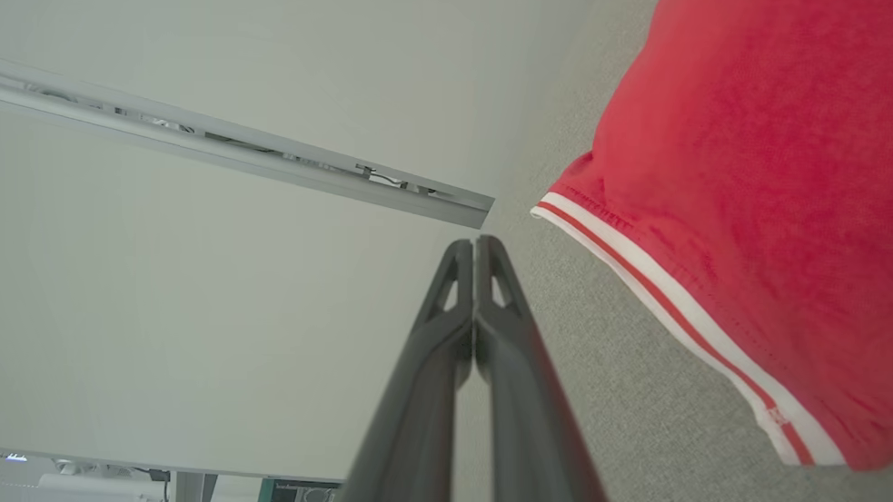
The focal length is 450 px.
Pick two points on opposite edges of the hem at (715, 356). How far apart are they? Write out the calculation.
Physical span: about 13.9 cm
Opposite edges: (549, 192), (824, 464)
Span in the image = sqrt((824 - 549)^2 + (464 - 192)^2) = 387 px
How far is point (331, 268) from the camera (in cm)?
86.5
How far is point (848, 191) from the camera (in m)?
0.11
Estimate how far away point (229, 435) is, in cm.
110.7
